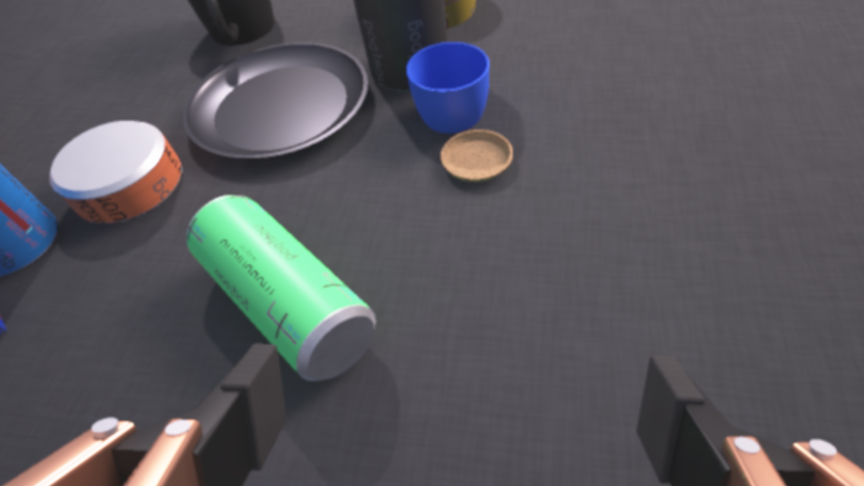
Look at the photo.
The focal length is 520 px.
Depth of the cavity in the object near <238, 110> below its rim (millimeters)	11
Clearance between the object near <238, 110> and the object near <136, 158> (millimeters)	17
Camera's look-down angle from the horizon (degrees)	50
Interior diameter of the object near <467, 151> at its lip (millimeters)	52
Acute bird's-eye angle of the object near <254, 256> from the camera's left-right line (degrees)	47
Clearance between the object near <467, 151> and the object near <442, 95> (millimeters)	8
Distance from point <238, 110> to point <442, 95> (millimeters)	198
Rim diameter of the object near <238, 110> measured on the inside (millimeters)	155
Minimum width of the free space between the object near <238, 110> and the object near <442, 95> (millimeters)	44
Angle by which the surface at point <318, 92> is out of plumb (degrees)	90
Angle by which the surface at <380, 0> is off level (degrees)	90
